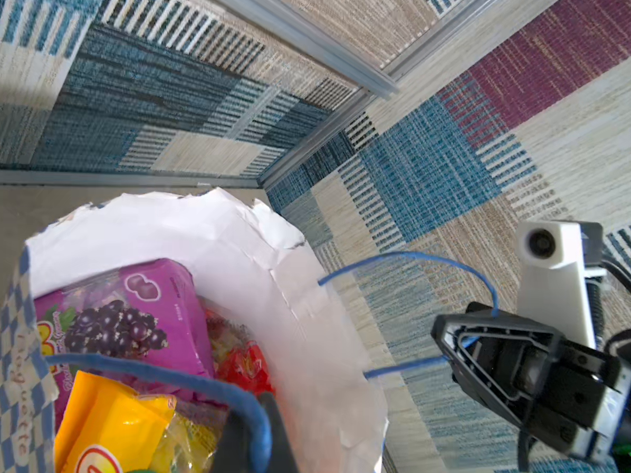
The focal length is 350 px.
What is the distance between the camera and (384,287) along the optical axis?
0.826 meters

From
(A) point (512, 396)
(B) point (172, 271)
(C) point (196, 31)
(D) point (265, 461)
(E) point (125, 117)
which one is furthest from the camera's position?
(E) point (125, 117)

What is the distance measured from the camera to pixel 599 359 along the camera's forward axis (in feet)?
0.898

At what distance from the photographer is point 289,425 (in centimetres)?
34.9

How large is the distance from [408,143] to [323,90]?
8.02 inches

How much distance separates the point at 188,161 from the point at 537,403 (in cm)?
63.5

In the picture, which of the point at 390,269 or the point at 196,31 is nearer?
the point at 196,31

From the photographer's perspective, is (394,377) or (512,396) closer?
(512,396)

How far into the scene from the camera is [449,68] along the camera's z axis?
0.715 metres

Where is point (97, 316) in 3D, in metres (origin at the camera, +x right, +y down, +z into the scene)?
(-0.184, 0.064, 0.277)

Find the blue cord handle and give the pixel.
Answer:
(151,375)

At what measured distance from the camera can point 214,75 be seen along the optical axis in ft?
1.714

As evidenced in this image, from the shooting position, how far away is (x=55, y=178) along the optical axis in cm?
49.0

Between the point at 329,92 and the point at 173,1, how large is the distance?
1.344ft

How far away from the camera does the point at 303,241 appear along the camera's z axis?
34.2 cm

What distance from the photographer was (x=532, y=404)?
27.3 cm

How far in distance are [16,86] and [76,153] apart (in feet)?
0.504

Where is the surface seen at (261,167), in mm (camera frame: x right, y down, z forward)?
(-143, -167, 892)
